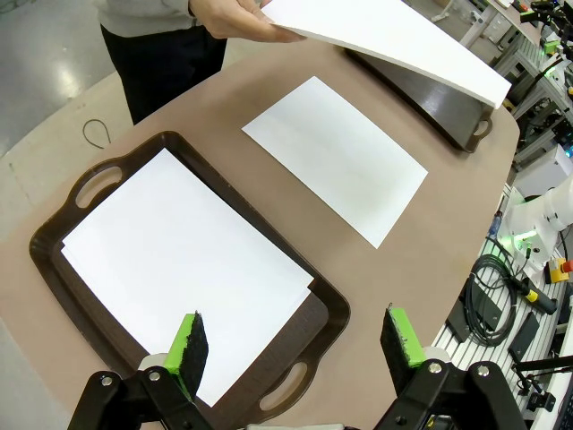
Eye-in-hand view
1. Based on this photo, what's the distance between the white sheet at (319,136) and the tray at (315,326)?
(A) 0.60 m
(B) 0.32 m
B
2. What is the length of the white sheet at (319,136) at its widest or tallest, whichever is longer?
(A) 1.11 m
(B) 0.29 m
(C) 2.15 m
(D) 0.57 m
B
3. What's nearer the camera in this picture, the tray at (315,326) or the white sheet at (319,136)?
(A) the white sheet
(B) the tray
B
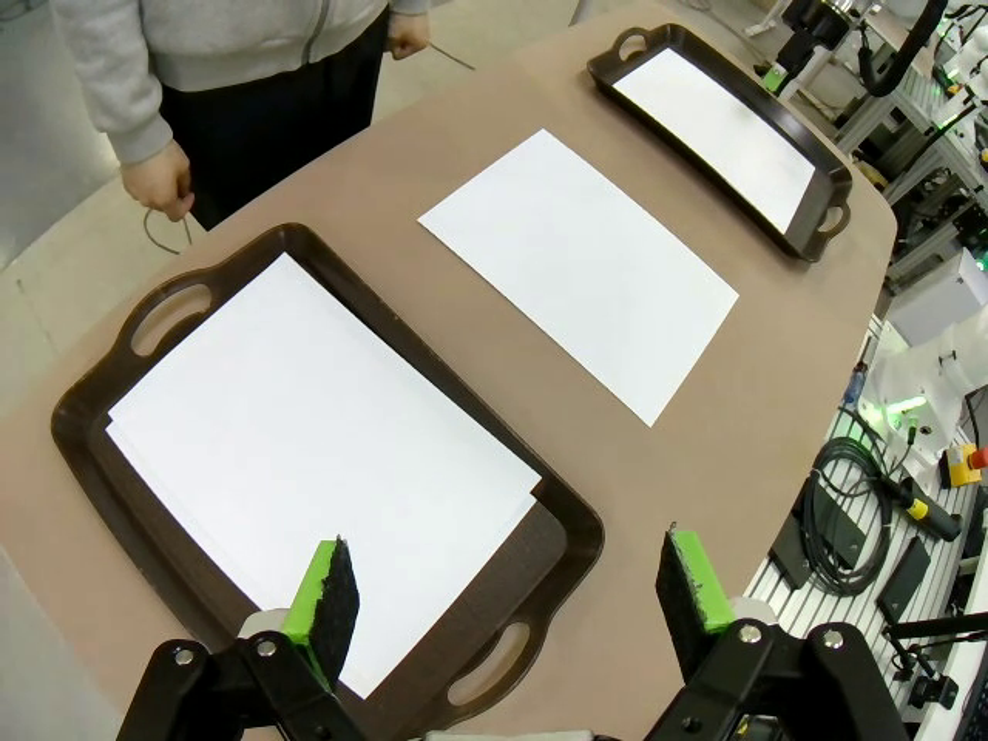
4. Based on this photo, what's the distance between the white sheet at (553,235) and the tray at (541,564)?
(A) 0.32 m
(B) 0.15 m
A
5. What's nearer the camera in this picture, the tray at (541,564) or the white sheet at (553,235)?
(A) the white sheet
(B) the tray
B
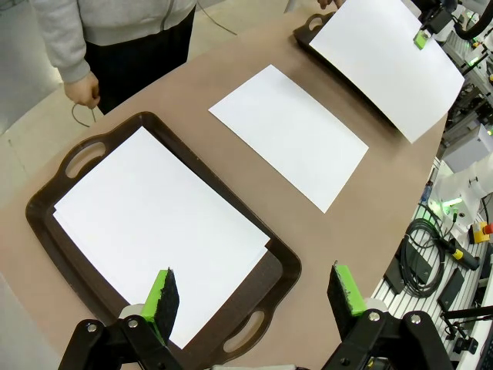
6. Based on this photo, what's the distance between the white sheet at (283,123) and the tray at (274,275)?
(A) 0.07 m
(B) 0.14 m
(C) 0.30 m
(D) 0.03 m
C
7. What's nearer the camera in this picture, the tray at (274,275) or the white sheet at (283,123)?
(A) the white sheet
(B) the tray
B
